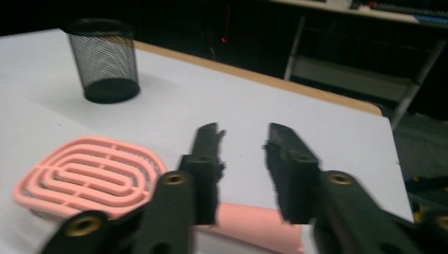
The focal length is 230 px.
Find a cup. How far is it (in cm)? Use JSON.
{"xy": [99, 36], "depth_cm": 28.2}
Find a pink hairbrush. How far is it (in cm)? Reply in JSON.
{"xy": [99, 171], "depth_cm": 17.6}
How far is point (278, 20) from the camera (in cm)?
163.2
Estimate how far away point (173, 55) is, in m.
0.575
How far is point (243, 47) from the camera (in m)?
1.881
